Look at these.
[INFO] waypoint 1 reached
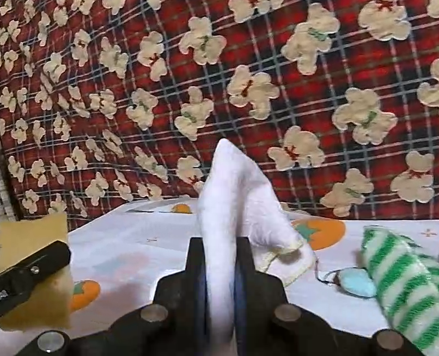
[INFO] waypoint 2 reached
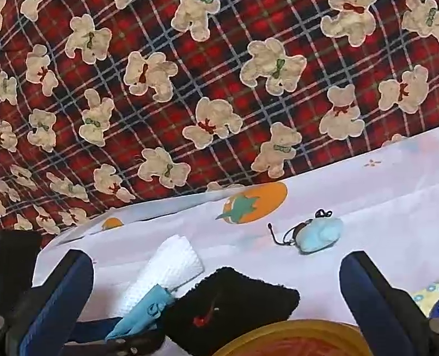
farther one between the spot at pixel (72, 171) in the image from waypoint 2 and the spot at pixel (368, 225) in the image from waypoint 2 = the spot at pixel (72, 171) in the image from waypoint 2
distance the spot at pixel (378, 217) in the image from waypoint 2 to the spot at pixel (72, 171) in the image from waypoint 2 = 440 millimeters
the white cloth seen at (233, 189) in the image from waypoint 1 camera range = 117 millimeters
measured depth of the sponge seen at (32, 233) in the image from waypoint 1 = 222 millimeters
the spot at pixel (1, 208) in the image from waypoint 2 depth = 638 millimeters
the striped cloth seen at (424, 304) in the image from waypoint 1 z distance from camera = 199 millimeters
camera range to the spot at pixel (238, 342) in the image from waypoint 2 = 155 millimeters
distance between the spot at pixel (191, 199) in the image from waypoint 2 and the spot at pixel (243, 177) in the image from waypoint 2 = 86 millimeters
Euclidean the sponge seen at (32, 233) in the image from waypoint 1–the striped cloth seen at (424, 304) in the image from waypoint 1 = 295 millimeters
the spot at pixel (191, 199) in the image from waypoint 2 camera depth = 482 millimeters
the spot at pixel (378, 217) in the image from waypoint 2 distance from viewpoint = 282 millimeters
